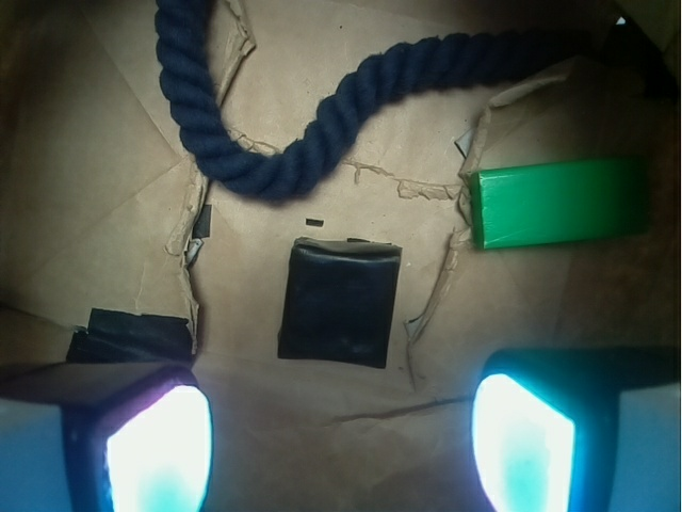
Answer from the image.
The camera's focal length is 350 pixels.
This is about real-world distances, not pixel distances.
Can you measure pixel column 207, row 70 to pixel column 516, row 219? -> 125 mm.
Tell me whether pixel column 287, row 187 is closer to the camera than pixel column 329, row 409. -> Yes.
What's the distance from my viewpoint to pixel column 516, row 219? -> 127 mm.
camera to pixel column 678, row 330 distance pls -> 122 mm.
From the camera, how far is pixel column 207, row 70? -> 125 mm.
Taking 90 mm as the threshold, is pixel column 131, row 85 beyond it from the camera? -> Yes.
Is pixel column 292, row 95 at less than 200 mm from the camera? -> Yes.
